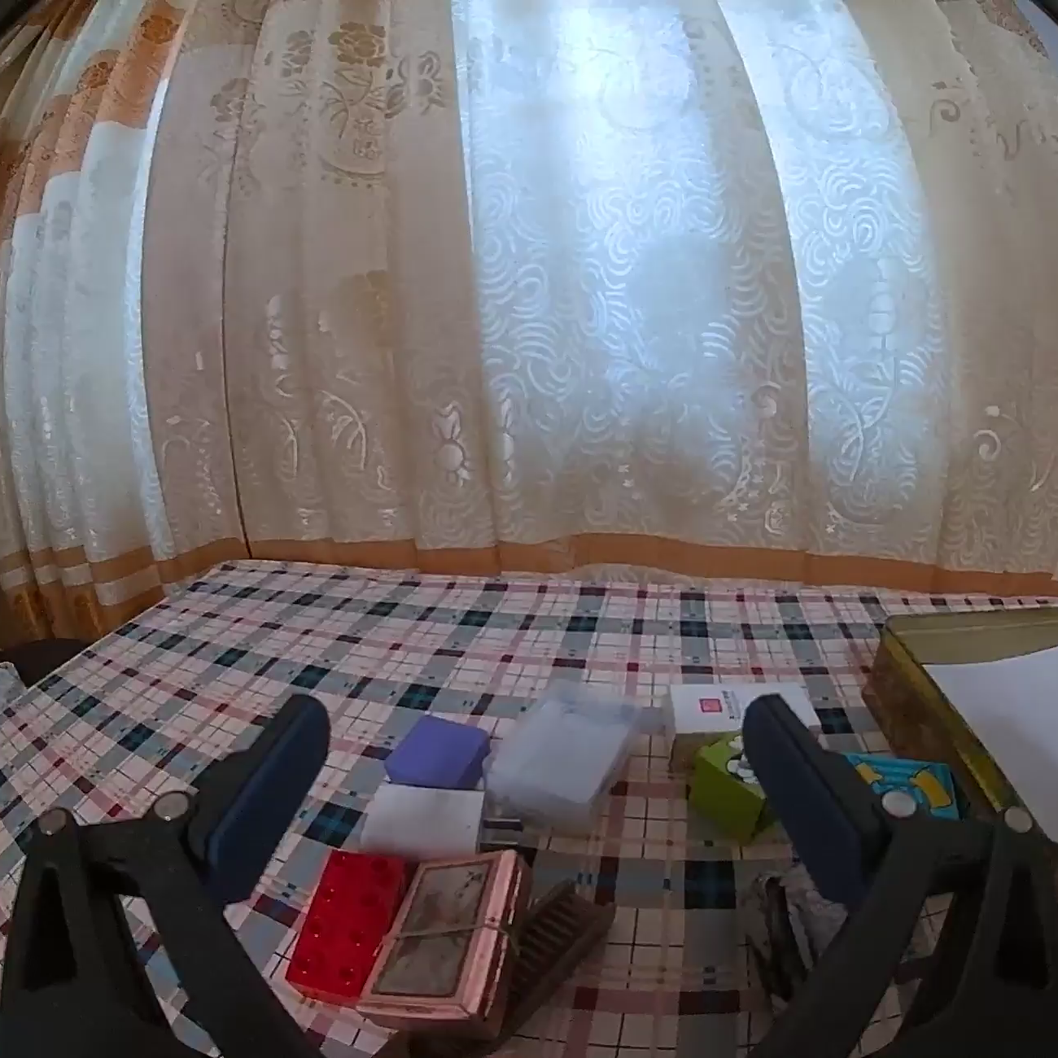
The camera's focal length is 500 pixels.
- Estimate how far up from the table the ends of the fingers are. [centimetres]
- About 10.3cm.
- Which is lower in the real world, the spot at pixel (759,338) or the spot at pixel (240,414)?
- The spot at pixel (240,414).
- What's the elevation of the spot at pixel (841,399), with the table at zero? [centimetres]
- About 17.4cm.
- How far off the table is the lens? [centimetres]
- About 18.2cm.
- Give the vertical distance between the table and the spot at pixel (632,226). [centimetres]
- About 32.0cm.
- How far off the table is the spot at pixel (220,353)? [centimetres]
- About 24.9cm.
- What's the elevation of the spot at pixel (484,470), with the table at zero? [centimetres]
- About 10.1cm.
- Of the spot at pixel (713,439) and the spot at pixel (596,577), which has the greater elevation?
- The spot at pixel (713,439).
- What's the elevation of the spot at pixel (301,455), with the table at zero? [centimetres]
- About 12.3cm.
